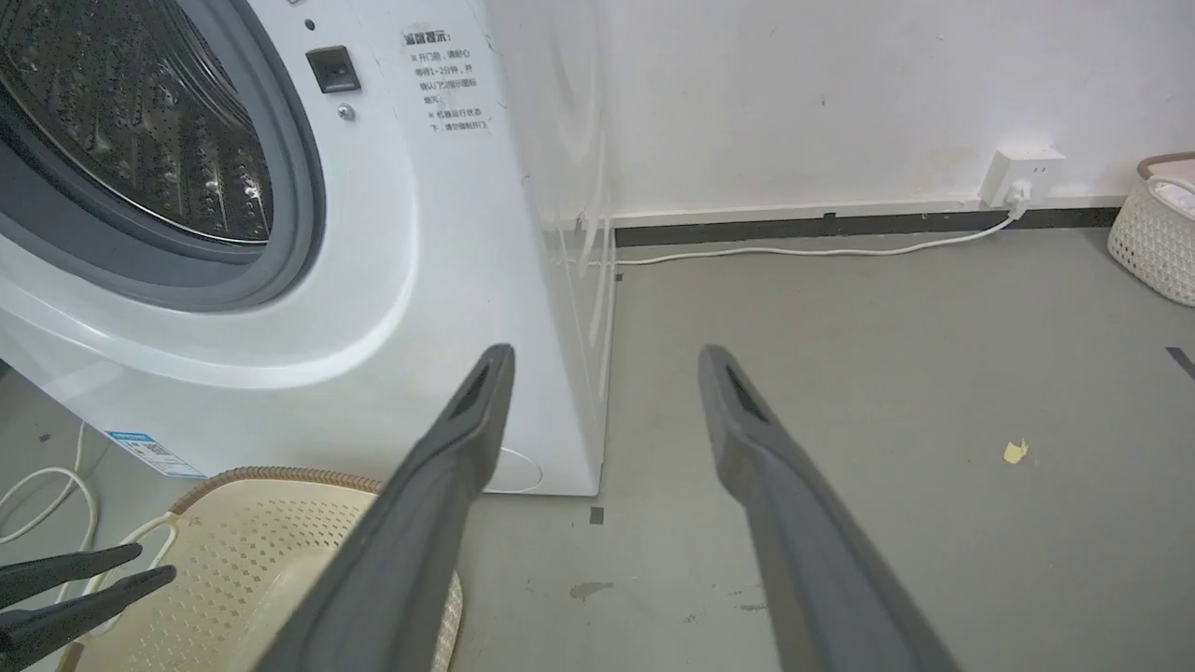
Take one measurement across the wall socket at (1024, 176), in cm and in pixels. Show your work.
True size ≈ 11.8 cm
Opposite edges: (984, 178), (1061, 175)
Size in pixels = √((1061 - 984)² + (178 - 175)²) = 77 px
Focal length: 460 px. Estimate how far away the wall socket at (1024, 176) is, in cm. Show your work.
Depth = focal length × true size / size in pixels = 460 × 11.8 / 77 = 70.5 cm
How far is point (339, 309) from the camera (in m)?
0.366
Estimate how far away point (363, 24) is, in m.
0.207
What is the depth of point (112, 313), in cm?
40.0
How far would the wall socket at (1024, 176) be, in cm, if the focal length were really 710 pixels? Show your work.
Depth = focal length × true size / size in pixels = 710 × 11.8 / 77 = 108.8 cm
